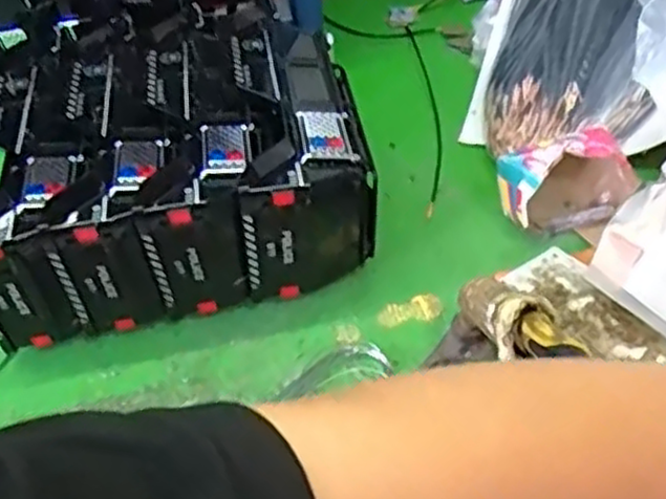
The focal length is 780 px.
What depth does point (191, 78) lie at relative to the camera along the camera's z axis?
0.558 m

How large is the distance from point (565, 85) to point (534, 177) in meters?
0.130

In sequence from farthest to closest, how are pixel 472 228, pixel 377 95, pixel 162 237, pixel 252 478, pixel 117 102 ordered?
pixel 377 95
pixel 472 228
pixel 117 102
pixel 162 237
pixel 252 478

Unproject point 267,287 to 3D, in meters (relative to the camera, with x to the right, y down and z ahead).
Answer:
(-0.045, 0.026, 0.534)

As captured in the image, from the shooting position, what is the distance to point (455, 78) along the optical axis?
28.47 inches

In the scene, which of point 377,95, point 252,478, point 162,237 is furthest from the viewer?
point 377,95

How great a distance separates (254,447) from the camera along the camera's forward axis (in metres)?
0.174

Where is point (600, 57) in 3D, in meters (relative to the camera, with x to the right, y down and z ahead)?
(0.221, -0.159, 0.640)

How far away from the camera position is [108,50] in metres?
0.593

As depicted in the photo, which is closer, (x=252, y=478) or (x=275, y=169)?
(x=252, y=478)

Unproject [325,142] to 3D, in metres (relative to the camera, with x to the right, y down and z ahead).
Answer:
(-0.005, -0.069, 0.498)

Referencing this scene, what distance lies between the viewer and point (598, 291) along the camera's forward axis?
1.722 ft

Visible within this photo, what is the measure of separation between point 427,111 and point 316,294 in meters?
0.231

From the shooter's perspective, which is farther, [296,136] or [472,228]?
[472,228]

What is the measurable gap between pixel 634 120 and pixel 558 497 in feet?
1.584

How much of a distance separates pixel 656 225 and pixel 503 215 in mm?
150

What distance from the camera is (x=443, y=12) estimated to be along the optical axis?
807 millimetres

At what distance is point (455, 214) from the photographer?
0.608 meters

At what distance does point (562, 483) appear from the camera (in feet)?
0.670

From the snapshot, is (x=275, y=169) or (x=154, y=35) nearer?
(x=275, y=169)

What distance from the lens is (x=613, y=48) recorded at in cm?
63.9

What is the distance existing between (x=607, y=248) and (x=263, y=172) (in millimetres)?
224

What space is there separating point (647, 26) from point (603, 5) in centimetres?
13.8
